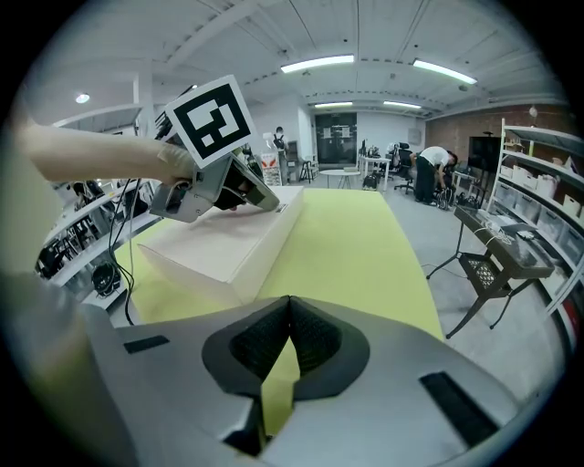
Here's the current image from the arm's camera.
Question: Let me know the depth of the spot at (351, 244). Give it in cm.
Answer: 22.7 centimeters

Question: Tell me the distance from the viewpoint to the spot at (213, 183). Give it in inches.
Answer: 4.8 inches

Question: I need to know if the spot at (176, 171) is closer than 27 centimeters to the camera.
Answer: Yep

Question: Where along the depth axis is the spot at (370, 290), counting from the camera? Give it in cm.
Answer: 14.8 centimeters

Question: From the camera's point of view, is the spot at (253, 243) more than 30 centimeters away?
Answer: Nope

